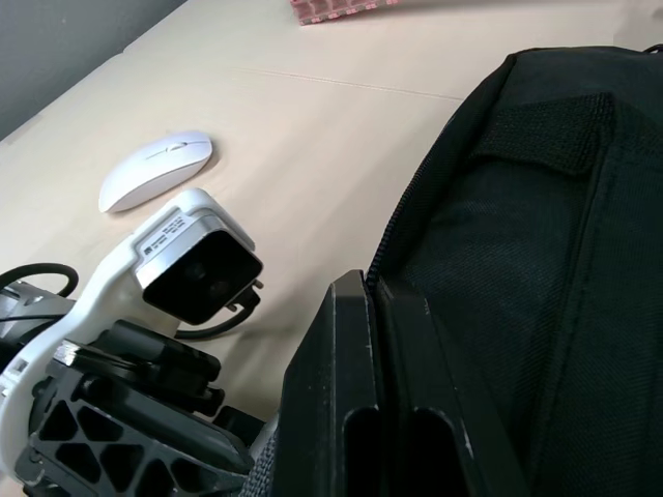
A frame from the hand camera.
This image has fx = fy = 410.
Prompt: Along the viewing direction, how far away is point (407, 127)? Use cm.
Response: ~29 cm

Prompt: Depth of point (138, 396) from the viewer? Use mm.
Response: ~116 mm

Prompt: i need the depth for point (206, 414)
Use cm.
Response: ~15 cm

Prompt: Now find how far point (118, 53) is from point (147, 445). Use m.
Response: ~0.71 m

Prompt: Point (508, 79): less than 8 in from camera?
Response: yes

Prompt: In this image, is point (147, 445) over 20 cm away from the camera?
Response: no

